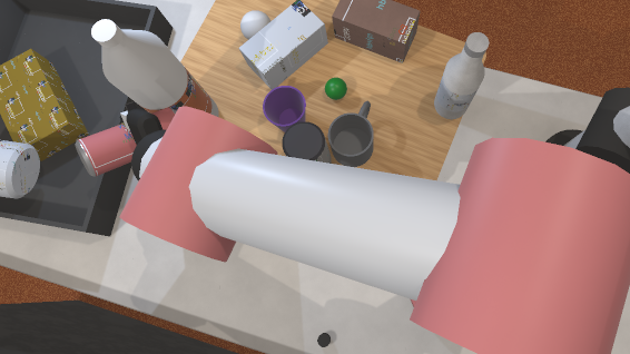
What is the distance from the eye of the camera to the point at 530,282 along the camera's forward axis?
0.24 metres

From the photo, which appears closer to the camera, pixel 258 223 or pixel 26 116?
pixel 258 223

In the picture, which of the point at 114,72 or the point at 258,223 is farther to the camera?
the point at 114,72

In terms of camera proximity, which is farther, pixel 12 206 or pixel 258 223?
pixel 12 206

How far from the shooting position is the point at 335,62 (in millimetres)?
896

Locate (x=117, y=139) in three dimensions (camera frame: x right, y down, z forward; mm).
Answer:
(-260, -51, 678)

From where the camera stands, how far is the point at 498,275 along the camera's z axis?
250mm

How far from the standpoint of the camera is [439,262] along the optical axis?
28.7cm

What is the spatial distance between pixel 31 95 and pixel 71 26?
0.580 feet

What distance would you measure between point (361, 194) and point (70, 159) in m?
0.74

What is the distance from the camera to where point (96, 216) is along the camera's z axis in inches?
32.36

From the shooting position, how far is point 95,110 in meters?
0.93

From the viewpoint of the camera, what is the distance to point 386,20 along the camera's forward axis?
818 mm

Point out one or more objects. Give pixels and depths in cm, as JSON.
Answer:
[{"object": "ball", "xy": [335, 88], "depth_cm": 84.4}, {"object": "box", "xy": [285, 43], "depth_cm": 83.6}, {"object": "can", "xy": [306, 143], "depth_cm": 74.2}, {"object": "bottle", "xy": [148, 70], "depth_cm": 65.7}]

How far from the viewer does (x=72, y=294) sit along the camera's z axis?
1573 millimetres

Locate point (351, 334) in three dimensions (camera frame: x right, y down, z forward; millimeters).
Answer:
(61, 250, 794)

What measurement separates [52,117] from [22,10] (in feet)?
0.91

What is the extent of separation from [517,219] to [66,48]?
948 mm
